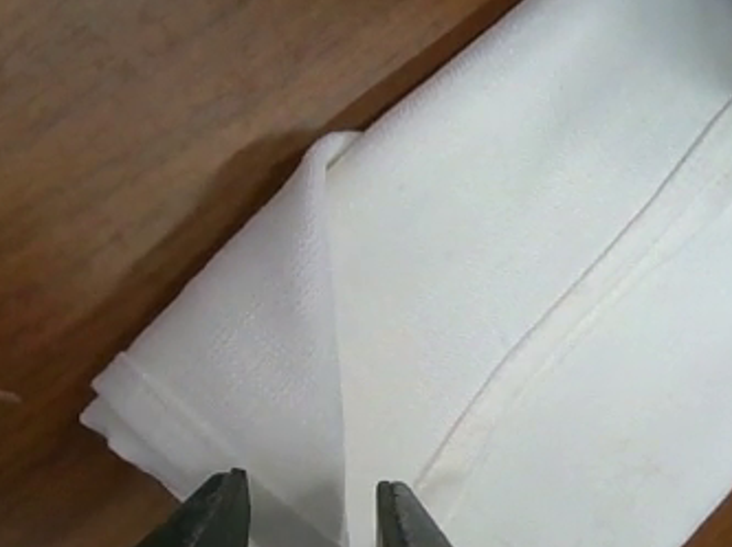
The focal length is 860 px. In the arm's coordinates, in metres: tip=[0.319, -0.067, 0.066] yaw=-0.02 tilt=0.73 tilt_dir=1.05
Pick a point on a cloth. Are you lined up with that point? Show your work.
Cloth: pixel (546, 302)
Where the gripper would land if lowered vertically: (255, 444)
Gap right in the picture ≈ 0.084 m
Gap up in the picture ≈ 0.022 m
Picture right, in the arm's axes = (cos(yaw), sin(yaw)) = (cos(-0.02), sin(-0.02)) = (1.000, -0.020)
Picture up, in the arm's axes = (-sin(yaw), cos(yaw)) = (0.020, 1.000)
Move = gap right × picture right + gap up × picture up = 0.084 × (1.000, -0.020) + 0.022 × (0.020, 1.000) = (0.084, 0.020) m
New position = tip + move = (0.319, -0.067) + (0.084, 0.020) = (0.403, -0.047) m
Length of the move = √(0.084² + 0.020²) = 0.086 m
Lined up (within 0.02 m)? 0.086 ≥ 0.02, so no
